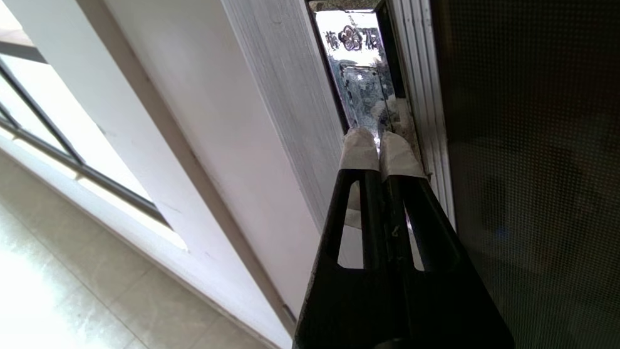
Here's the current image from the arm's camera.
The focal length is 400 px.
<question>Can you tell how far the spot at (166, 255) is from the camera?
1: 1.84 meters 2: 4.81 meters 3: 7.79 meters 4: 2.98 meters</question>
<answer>1</answer>
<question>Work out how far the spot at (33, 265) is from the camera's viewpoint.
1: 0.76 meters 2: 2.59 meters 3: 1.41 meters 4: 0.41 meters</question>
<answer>2</answer>
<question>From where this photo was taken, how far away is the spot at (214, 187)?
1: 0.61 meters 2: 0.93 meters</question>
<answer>2</answer>
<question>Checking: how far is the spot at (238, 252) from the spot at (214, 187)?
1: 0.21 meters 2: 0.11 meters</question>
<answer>1</answer>
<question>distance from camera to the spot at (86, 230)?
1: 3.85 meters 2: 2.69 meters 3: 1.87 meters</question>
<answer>2</answer>
